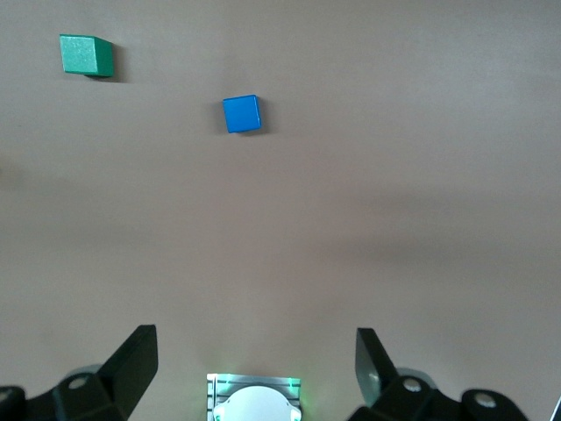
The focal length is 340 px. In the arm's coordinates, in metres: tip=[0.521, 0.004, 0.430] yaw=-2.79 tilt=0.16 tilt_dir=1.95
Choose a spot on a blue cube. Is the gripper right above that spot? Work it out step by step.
Blue cube: at (242, 114)
Where the gripper would land: (272, 177)
Gap right in the picture ~ -0.041 m
Gap up in the picture ~ 0.104 m
Picture right, in the arm's axes = (cos(yaw), sin(yaw)) = (cos(-2.79), sin(-2.79)) = (-0.939, -0.344)
Picture up, in the arm's axes = (-sin(yaw), cos(yaw)) = (0.344, -0.939)
Move = gap right * picture right + gap up * picture up = -0.041 * (-0.939, -0.344) + 0.104 * (0.344, -0.939) = (0.074, -0.084) m
Target = tip + move = (0.521, 0.004) + (0.074, -0.084) = (0.595, -0.080) m
Length of the move = sqrt(0.074**2 + (-0.084)**2) = 0.112 m
Lined up (within 0.02 m)? 0.112 >= 0.02, so no
